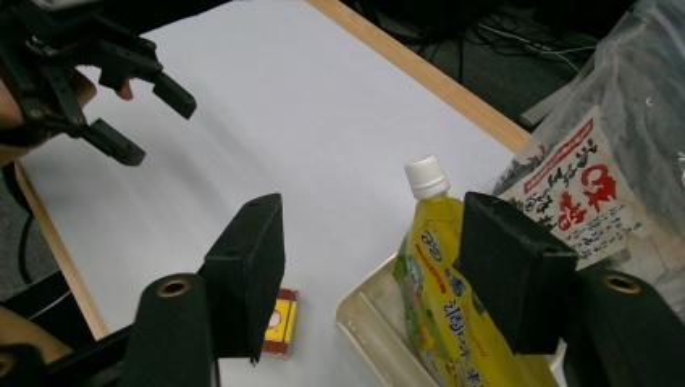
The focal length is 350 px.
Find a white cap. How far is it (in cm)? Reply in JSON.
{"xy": [428, 183], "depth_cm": 19.5}
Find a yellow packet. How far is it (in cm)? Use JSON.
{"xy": [464, 355], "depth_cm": 21.7}
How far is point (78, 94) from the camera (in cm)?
30.9
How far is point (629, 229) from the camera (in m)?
0.197
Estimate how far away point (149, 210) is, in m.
0.398
